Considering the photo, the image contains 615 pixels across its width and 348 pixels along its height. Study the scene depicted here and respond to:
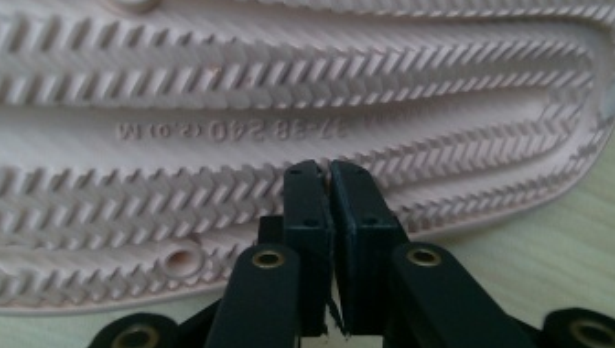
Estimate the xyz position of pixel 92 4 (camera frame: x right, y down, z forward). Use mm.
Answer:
(-44, -34, 78)

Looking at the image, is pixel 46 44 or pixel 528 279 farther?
pixel 528 279

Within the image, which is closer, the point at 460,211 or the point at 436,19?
the point at 436,19

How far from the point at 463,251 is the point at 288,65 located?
0.11 metres

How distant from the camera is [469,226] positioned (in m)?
0.15

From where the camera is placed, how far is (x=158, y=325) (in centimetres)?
5.9

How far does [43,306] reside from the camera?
0.10 m

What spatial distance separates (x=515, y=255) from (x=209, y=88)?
0.14 m

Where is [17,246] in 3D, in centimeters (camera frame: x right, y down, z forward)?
(-7.0, 1.7, 9.3)

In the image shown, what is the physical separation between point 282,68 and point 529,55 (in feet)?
0.28

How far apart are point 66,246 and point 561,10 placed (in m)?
0.15

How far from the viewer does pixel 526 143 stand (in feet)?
0.49

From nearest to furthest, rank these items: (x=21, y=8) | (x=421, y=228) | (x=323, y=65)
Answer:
(x=21, y=8), (x=323, y=65), (x=421, y=228)

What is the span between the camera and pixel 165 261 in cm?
10.6

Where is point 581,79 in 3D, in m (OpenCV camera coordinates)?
(0.099, -0.034, 0.146)

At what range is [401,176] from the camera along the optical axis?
13.3 cm

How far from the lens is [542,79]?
0.461 ft

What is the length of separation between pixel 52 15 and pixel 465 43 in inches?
4.05

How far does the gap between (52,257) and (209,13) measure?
0.232 ft

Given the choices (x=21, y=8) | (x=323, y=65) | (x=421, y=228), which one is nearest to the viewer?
(x=21, y=8)

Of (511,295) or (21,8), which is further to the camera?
(511,295)

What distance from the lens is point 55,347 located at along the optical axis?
0.470ft

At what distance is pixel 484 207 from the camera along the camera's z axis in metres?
0.15
